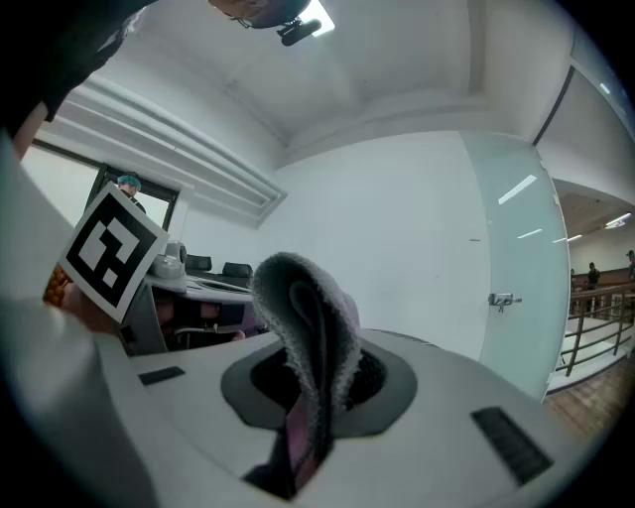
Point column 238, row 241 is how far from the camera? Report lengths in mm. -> 1699 mm
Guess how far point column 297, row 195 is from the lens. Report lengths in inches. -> 66 in
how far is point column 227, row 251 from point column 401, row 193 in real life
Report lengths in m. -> 1.87 m
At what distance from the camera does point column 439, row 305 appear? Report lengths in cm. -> 86 cm
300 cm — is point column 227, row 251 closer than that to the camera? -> yes
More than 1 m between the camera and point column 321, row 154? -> yes
